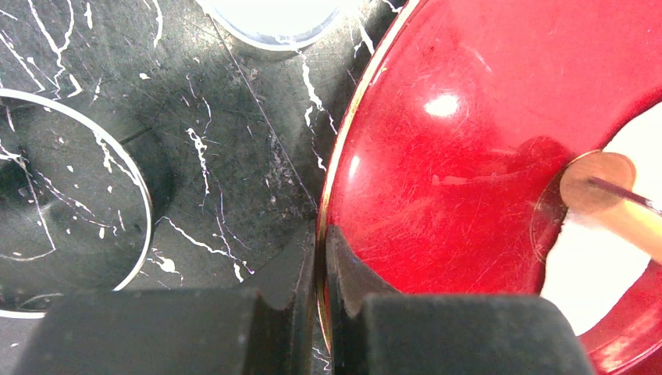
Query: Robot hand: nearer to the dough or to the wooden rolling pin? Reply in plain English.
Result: It's the wooden rolling pin.
